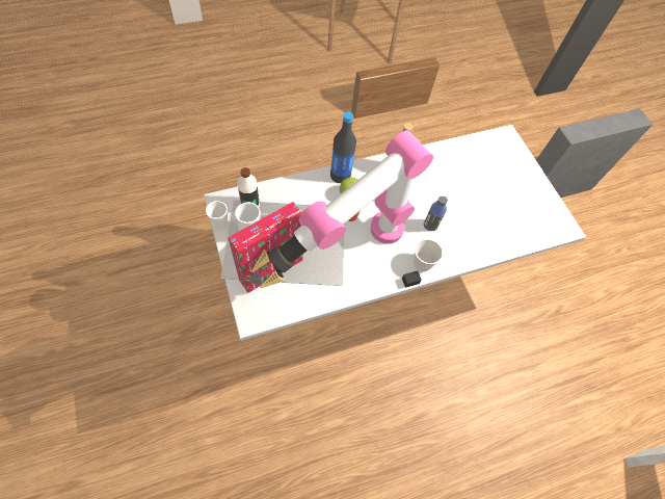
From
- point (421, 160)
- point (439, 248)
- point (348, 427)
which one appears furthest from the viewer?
point (348, 427)

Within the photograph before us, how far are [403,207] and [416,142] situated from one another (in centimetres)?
25.6

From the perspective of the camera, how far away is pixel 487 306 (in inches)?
85.66

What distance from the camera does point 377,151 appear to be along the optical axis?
8.435 feet

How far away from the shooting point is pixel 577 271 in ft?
7.524

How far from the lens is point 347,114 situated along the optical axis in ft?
4.744

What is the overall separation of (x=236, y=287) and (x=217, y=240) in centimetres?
18.3

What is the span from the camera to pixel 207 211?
1509 millimetres

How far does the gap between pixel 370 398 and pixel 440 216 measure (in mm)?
854

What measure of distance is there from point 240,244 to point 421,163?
0.520 metres

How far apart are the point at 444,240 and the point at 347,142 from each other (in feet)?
1.534

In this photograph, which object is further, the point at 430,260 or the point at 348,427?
the point at 348,427

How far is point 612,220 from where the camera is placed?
2.452m

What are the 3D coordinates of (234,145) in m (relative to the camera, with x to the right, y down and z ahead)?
(-0.529, -0.563, 2.527)

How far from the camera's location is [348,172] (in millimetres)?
1644

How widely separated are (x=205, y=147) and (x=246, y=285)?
134.3 centimetres

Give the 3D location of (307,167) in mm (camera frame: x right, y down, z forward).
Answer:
(-135, -433, 2486)

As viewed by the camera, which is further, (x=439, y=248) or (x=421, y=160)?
(x=439, y=248)

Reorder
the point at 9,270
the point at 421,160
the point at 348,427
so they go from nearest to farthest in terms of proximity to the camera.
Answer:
the point at 421,160, the point at 348,427, the point at 9,270

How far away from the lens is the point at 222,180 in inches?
94.99

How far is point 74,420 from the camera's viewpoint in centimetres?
183.0

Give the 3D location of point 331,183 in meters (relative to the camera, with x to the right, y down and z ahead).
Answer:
(-0.002, -0.238, 1.690)
